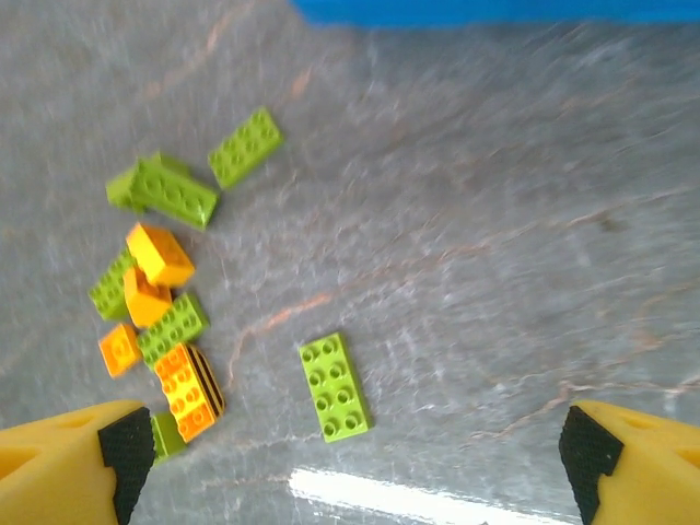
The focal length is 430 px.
If the single green brick seen at (336, 386) started tipping sideways toward the dark-striped brick seen at (205, 383), which side of the single green brick seen at (336, 386), left or right as the camera sees it, would need a brace? Left
Is pulling the dark-striped brick seen at (205, 383) to the right in the photo a way to move it away from the single green brick seen at (336, 386)? No
